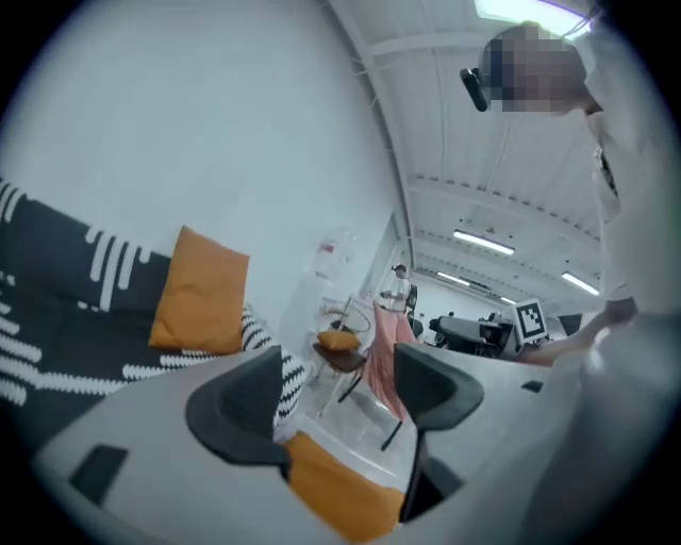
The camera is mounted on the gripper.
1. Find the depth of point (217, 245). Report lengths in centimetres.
67.7 cm.
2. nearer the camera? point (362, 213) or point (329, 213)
Point (329, 213).
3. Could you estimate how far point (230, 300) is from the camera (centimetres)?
65.0 cm.
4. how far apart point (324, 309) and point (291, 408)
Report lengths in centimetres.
75.0 cm.
